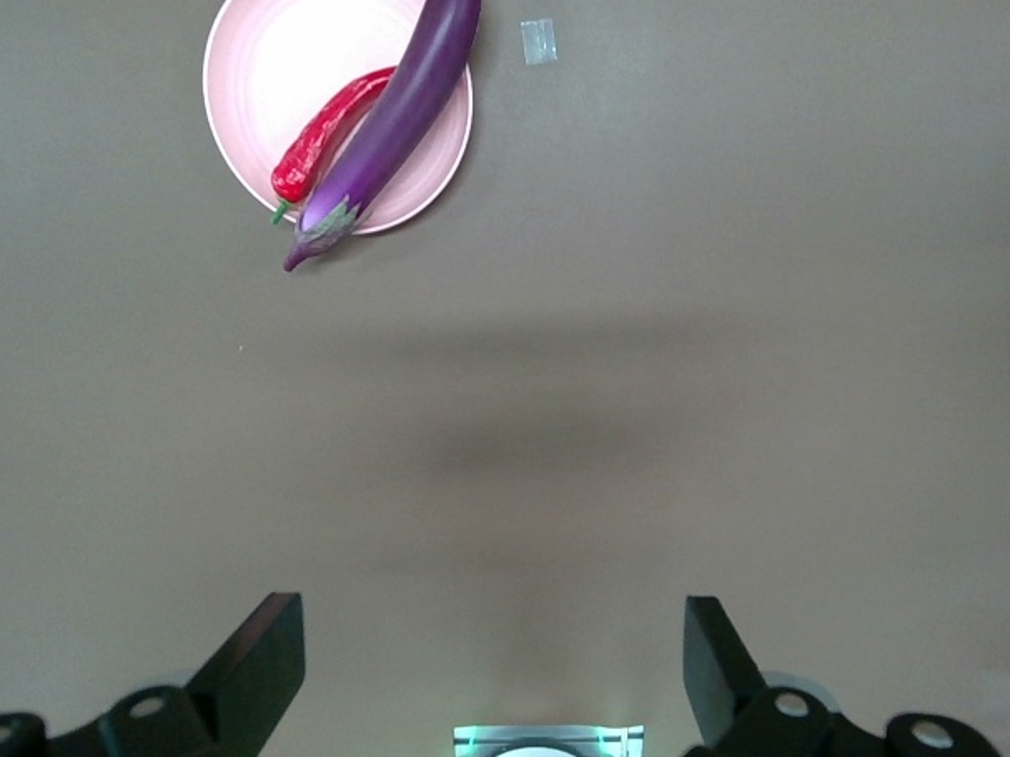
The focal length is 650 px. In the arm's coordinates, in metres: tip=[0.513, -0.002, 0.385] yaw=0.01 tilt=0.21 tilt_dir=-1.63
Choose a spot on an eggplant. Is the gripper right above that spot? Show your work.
Eggplant: pixel (401, 108)
Where the gripper would land: (530, 302)
Gap right in the picture ≈ -0.085 m
Gap up in the picture ≈ 0.150 m
Picture right, in the arm's axes = (cos(yaw), sin(yaw)) = (cos(0.01), sin(0.01)) = (1.000, 0.010)
Picture up, in the arm's axes = (-sin(yaw), cos(yaw)) = (-0.010, 1.000)
Move = gap right · picture right + gap up · picture up = -0.085 · (1.000, 0.010) + 0.150 · (-0.010, 1.000) = (-0.087, 0.149) m
Target = tip + move = (0.513, -0.002) + (-0.087, 0.149) = (0.426, 0.147) m
Distance to move = √((-0.087)² + 0.149²) = 0.173 m
Lined up (within 0.02 m)? 0.173 ≥ 0.02, so no
